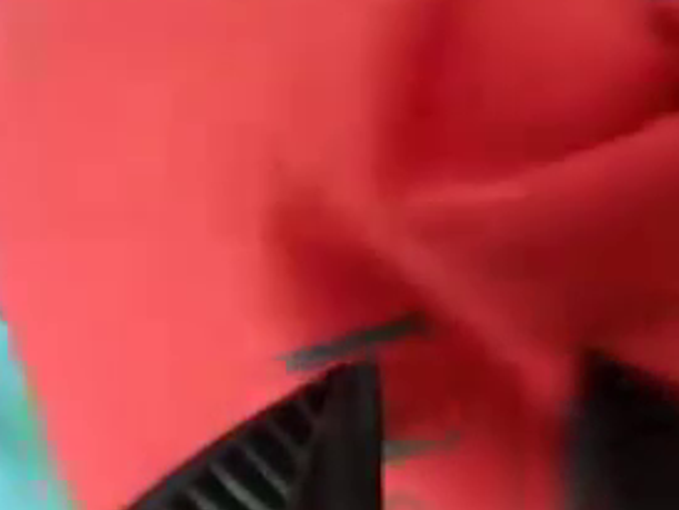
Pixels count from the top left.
Depth estimate for the red shirt near (274,53), please. (Unit: centimeters)
=> 13.6cm.
How far is the spot at (93,73) from me, looking through this camera? (Unit: centimeters)
=> 15.1cm.
Find the distance between the spot at (376,277) and the camera. (Unit: centimeters)
=> 13.5cm.
Give me the depth of the spot at (540,16). (Unit: centimeters)
=> 13.3cm.
how far away is the spot at (379,55) from the camera in this shot
(Unit: centimeters)
=> 13.0cm.
Distance of the spot at (458,429) from the lens? (Unit: centimeters)
=> 13.5cm.
